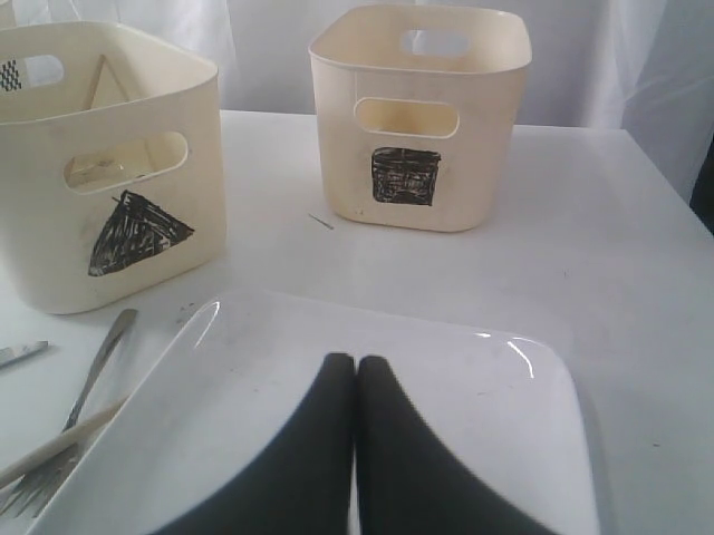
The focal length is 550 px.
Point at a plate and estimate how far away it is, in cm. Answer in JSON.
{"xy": [494, 392], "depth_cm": 36.0}
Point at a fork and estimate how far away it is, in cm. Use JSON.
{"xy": [42, 479], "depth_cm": 30.8}
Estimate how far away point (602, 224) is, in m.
0.543
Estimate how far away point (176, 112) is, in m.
0.382
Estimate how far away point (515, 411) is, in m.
0.347
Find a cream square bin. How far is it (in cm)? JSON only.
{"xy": [405, 177], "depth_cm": 49.5}
